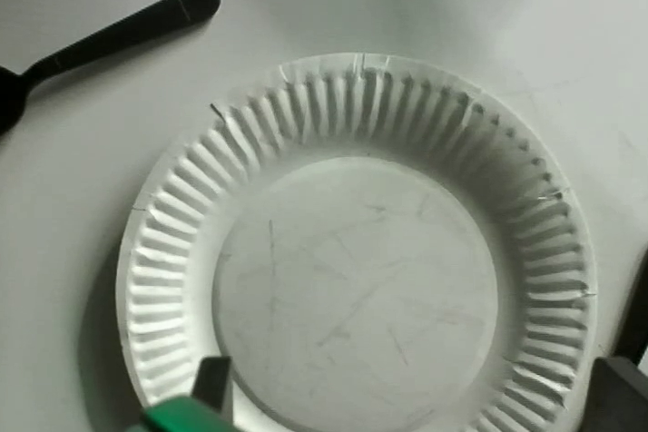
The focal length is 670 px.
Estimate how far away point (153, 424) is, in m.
0.11
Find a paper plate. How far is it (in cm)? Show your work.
Location: (358, 250)
Edge pixels: (153, 170), (579, 372)
Apparent span = √((579 - 153)² + (372 - 170)²) = 471 px
Physical span ≈ 22.6 cm
Distance from the camera = focal length · physical span / apparent span = 670 · 22.6 / 471 = 32.1 cm
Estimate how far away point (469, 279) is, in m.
0.34
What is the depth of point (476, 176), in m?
0.33
